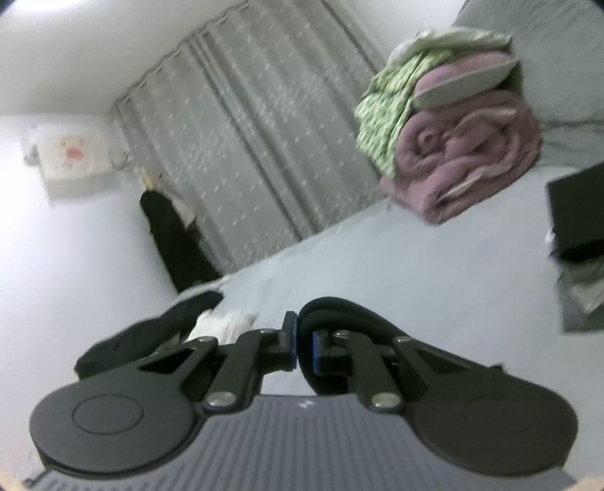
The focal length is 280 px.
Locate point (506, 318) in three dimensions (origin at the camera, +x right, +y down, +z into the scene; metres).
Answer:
(0.267, 0.089, 0.292)

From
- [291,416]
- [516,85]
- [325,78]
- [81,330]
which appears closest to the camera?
[291,416]

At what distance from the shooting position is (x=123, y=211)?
7.151ft

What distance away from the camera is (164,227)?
7.642 ft

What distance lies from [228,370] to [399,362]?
0.051 m

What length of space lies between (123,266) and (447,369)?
2473mm

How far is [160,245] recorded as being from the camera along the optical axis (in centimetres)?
236.2

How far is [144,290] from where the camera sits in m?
2.111

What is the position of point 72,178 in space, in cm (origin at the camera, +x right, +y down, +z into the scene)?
(-182.7, -57.1, 159.4)

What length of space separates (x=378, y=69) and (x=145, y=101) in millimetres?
2267

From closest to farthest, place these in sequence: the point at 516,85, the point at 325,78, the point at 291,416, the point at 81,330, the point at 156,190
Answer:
the point at 291,416 < the point at 516,85 < the point at 81,330 < the point at 325,78 < the point at 156,190

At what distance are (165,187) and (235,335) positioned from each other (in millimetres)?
2423

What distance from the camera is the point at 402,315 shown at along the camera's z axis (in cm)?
44.4

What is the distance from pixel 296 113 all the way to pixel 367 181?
82.5 centimetres

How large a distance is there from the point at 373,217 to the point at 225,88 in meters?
1.883

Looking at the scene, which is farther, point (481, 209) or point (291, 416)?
point (481, 209)

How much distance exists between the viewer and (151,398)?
0.052 metres

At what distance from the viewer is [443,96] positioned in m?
0.629

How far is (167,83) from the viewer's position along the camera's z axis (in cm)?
216.2

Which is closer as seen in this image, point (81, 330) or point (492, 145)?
point (492, 145)

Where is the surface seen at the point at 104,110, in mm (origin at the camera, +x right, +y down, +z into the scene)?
(-2189, -1537, 2199)

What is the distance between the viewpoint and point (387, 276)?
610 millimetres

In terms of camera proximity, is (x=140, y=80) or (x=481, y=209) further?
(x=140, y=80)
